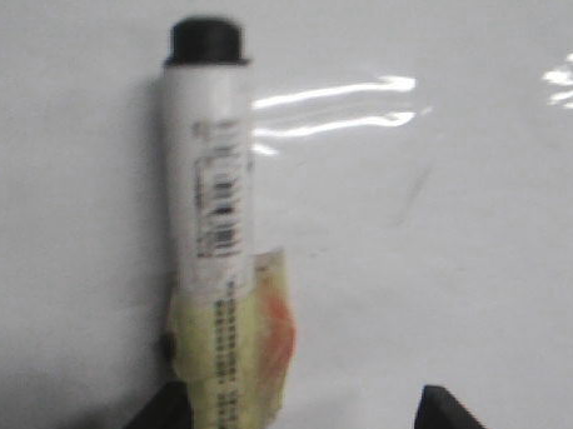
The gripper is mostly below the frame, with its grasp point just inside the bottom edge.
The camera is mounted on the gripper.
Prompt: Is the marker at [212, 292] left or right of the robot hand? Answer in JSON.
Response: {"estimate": "left"}

